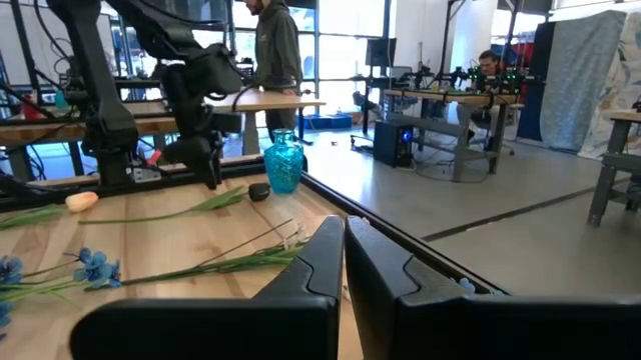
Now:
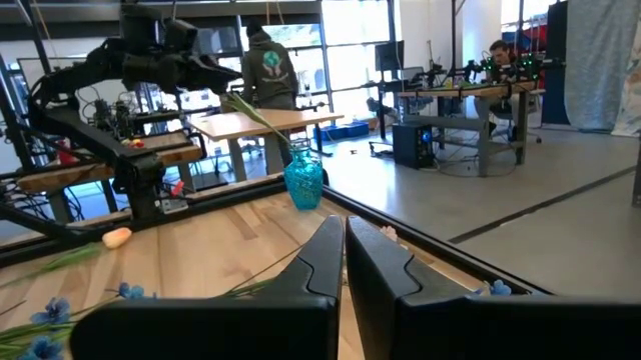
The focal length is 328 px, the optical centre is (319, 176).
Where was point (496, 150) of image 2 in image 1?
[471, 157]
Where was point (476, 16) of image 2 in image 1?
[469, 24]
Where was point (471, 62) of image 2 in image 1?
[458, 69]
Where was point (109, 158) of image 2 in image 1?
[82, 119]
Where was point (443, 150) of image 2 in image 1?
[421, 152]
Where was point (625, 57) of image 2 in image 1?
[599, 84]
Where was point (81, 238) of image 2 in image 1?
[42, 198]
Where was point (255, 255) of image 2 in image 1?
[227, 233]
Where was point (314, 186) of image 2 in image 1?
[293, 171]
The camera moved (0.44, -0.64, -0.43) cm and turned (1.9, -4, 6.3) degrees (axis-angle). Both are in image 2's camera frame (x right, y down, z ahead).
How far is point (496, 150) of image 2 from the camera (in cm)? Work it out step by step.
Same point in image 1: (471, 157)
Lens distortion: small
Corrected for the turn = (471, 157) rotated by (-1.9, 4, -6.3) degrees = (497, 149)
Parallax in x = 497 − 496 = 1 px, too small to triangulate
Estimated depth ≈ 322.9 cm
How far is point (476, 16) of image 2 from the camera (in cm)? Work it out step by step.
Same point in image 1: (469, 24)
Lens distortion: small
Corrected for the turn = (469, 24) rotated by (-1.9, 4, -6.3) degrees = (477, 15)
Parallax in x = 477 − 476 = 1 px, too small to triangulate
Estimated depth ≈ 405.8 cm
